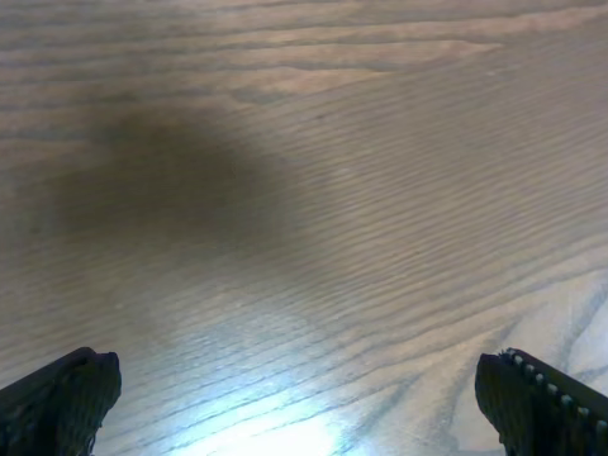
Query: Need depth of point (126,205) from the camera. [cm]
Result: 21 centimetres
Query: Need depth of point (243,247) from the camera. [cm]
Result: 22 centimetres
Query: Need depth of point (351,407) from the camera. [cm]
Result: 23 centimetres
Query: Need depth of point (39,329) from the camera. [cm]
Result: 19 centimetres
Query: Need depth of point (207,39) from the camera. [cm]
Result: 24 centimetres
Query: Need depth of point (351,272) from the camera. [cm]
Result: 24 centimetres
